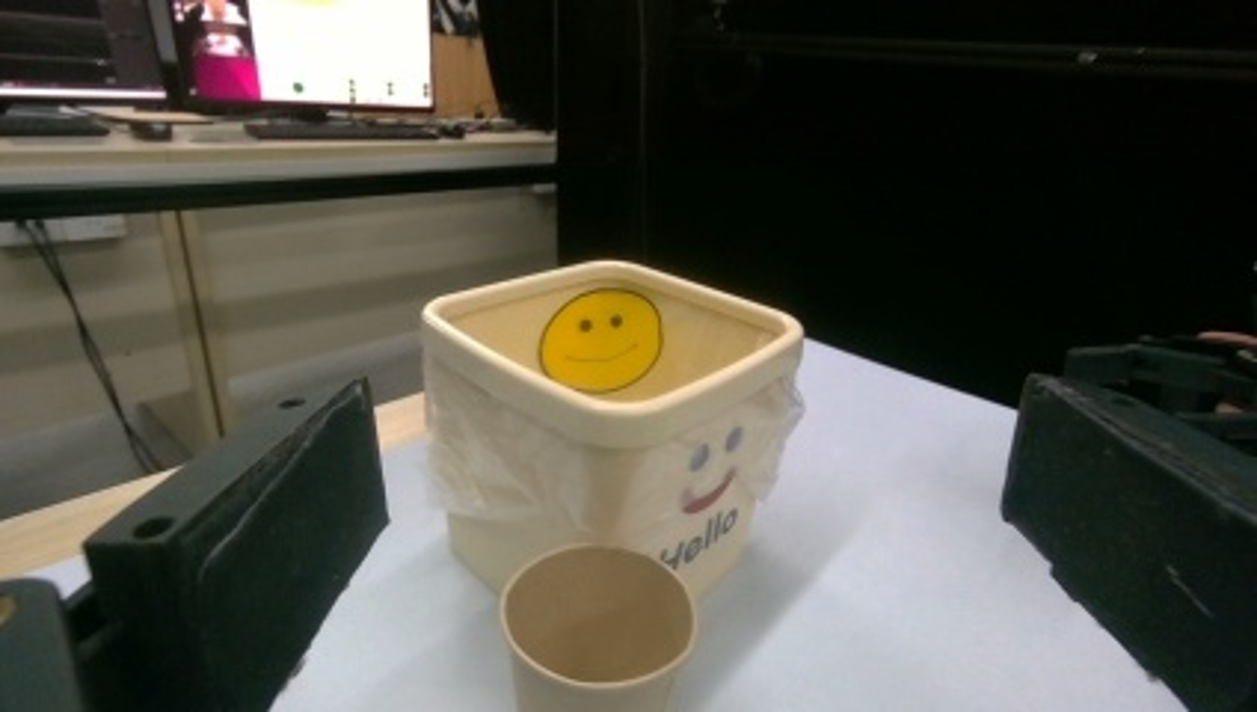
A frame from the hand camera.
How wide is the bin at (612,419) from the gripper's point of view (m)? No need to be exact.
0.18 m

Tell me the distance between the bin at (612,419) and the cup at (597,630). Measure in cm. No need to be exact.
10 cm

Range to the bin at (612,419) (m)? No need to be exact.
0.25 m

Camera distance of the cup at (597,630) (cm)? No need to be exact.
28 cm

